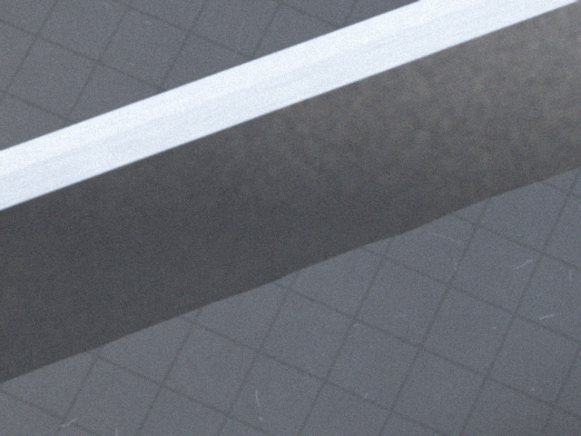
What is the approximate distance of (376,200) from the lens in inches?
28.16

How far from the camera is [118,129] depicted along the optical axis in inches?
24.10

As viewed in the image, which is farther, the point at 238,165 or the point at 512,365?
the point at 512,365

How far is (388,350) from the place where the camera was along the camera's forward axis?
0.96 m

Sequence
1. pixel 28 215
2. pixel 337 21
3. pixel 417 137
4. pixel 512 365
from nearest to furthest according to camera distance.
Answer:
pixel 28 215
pixel 417 137
pixel 512 365
pixel 337 21

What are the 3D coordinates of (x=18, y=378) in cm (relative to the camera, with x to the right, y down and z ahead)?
(-12.2, 7.2, 95.5)

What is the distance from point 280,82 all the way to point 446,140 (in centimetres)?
9.1

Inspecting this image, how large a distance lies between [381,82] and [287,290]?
1.150 ft

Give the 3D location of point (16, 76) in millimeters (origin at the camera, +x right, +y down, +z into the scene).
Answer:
(-130, -67, 1009)

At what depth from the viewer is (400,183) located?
70.9 cm

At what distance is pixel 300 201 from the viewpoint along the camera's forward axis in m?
0.69

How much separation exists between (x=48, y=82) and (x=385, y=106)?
1.279 feet

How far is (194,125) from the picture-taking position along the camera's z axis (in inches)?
24.19

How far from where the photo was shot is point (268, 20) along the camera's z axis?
1.02m

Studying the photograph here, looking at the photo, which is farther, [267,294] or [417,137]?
[267,294]

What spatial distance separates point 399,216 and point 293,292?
240 mm

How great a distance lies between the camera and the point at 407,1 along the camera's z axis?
1024 mm

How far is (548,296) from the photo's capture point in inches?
38.20

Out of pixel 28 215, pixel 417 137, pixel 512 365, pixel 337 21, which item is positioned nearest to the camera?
pixel 28 215

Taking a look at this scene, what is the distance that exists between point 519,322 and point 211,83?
37.9 cm

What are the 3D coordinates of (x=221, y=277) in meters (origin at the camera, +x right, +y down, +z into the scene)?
(-0.023, 0.020, 0.723)

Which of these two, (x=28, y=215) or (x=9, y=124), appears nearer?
(x=28, y=215)

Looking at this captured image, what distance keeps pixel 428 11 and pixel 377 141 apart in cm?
5.7
